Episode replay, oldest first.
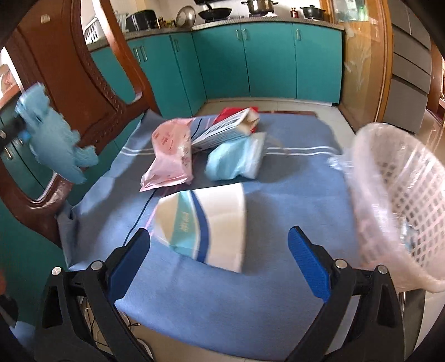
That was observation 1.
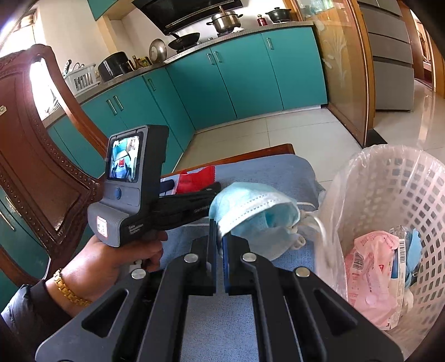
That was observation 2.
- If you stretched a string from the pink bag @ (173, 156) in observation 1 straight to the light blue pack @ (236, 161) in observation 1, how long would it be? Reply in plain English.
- Taking depth into account, the pink bag @ (173, 156) in observation 1 and the light blue pack @ (236, 161) in observation 1 are 7.7 centimeters apart.
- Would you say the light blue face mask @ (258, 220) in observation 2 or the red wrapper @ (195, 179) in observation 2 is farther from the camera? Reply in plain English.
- When the light blue face mask @ (258, 220) in observation 2 and the red wrapper @ (195, 179) in observation 2 are compared by camera distance, the farther is the red wrapper.
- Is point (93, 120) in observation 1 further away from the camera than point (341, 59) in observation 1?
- No.
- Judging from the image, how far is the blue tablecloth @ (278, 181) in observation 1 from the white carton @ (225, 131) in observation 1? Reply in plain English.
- The Euclidean distance from the blue tablecloth @ (278, 181) in observation 1 to the white carton @ (225, 131) in observation 1 measures 8.9 centimeters.
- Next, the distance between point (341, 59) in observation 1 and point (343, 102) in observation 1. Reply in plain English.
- Point (341, 59) in observation 1 and point (343, 102) in observation 1 are 38.4 centimeters apart.
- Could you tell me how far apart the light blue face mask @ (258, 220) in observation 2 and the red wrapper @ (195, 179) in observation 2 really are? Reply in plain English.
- From the light blue face mask @ (258, 220) in observation 2 to the red wrapper @ (195, 179) in observation 2 it is 16.1 centimeters.
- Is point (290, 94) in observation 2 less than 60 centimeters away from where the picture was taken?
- No.
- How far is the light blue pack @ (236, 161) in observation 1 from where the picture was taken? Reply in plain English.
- The light blue pack @ (236, 161) in observation 1 sits 20.2 centimeters from the camera.
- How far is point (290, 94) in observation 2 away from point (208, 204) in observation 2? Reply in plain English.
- From point (290, 94) in observation 2 to point (208, 204) in observation 2 it is 137.4 centimeters.
